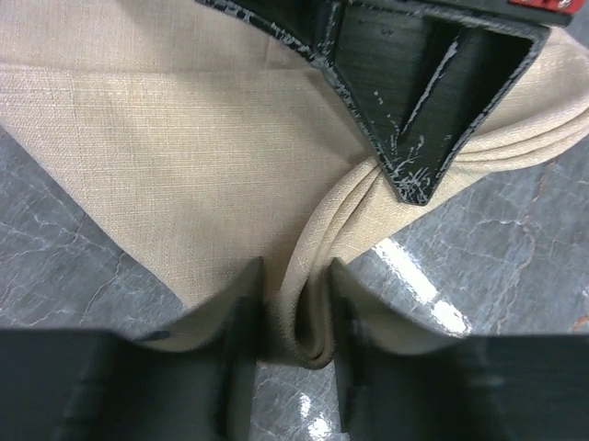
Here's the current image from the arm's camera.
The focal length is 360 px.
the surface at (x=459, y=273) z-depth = 179 mm
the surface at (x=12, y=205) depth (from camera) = 160 mm
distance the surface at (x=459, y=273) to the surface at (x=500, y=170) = 55 mm
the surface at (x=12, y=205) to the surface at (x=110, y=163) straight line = 51 mm
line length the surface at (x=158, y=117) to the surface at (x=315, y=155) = 71 mm
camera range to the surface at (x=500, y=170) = 177 mm
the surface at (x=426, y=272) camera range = 177 mm
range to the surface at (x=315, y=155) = 166 mm
